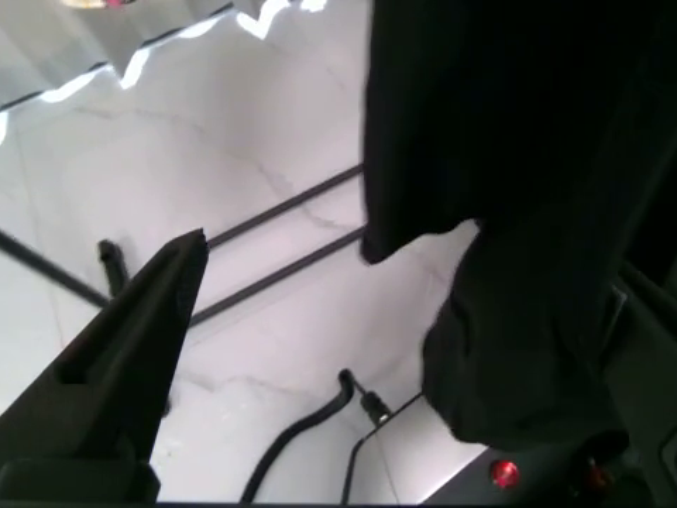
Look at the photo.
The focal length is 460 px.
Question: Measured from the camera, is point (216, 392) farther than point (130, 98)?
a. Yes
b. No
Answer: b.

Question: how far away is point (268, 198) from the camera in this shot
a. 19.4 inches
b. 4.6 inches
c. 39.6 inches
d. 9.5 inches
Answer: c.

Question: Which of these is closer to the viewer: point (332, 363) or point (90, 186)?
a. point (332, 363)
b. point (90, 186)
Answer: a.

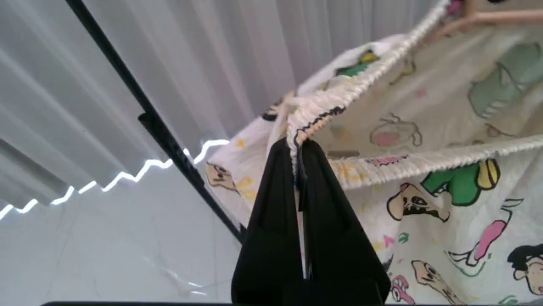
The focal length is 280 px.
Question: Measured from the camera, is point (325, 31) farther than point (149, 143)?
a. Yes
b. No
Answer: b.

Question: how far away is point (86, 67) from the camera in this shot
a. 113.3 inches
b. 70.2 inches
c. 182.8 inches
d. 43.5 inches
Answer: d.

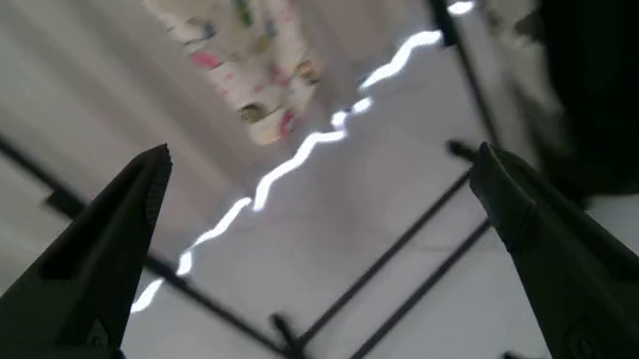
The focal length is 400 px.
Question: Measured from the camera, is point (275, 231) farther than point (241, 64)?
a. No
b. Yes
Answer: b.

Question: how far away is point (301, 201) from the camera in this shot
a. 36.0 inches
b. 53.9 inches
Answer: b.

